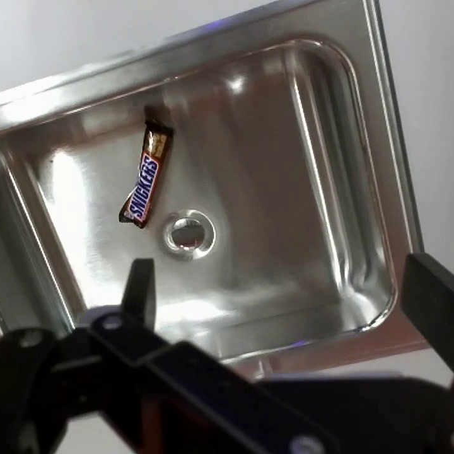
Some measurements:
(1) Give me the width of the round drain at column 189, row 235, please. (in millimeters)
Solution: For the round drain at column 189, row 235, the width is 62 millimeters.
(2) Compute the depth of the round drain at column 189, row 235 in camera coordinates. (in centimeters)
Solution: The distance between the lens and the round drain at column 189, row 235 is 58.7 centimeters.
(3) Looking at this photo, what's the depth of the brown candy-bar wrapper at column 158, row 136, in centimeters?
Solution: From where the picture was taken, the brown candy-bar wrapper at column 158, row 136 is about 53.5 centimeters away.
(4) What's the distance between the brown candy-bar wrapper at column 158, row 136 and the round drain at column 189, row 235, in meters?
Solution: The straight-line distance between the brown candy-bar wrapper at column 158, row 136 and the round drain at column 189, row 235 is 0.131 meters.
